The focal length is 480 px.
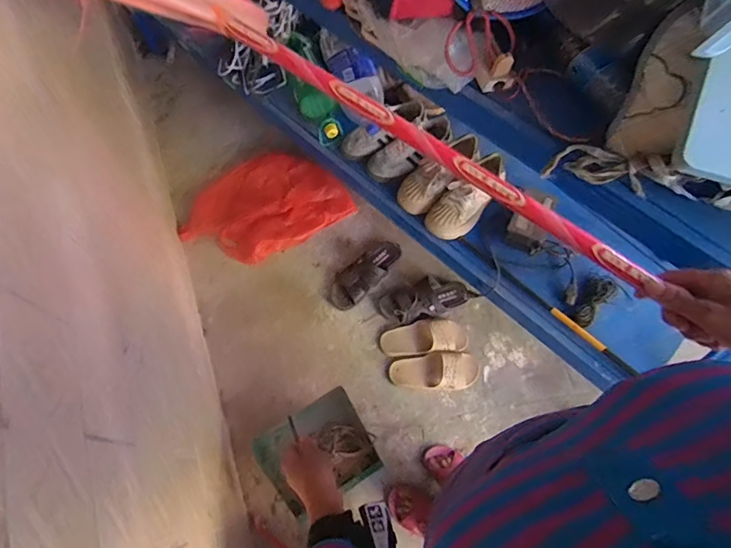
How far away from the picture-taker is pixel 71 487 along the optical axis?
470 mm

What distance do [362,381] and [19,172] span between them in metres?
0.968

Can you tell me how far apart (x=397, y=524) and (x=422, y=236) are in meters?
0.705

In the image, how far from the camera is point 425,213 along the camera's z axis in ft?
3.786

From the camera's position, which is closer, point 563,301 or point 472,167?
point 472,167

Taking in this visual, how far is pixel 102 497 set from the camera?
1.727ft

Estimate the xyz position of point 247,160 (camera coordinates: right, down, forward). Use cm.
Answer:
(-38.9, -37.3, 155.3)

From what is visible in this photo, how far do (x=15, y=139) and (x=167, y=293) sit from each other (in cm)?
55.8

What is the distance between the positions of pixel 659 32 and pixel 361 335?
985 mm

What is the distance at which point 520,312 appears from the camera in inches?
43.12

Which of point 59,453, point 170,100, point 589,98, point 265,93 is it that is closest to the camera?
point 59,453

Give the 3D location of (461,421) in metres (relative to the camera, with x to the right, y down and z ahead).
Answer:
(0.259, 0.399, 1.305)

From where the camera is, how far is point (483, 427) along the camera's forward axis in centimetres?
130.4

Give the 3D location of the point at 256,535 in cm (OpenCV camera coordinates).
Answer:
(-25.8, 62.1, 111.8)

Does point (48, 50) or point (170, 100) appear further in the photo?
point (170, 100)

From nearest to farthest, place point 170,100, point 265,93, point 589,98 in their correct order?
1. point 589,98
2. point 265,93
3. point 170,100

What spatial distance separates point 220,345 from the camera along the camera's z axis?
133.0cm

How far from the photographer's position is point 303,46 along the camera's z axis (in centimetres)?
130.3

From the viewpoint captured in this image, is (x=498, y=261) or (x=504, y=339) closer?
(x=498, y=261)

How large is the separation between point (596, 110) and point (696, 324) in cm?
40.8

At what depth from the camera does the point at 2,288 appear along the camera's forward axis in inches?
17.95

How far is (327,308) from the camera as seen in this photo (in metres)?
1.407

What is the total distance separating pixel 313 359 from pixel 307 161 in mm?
634
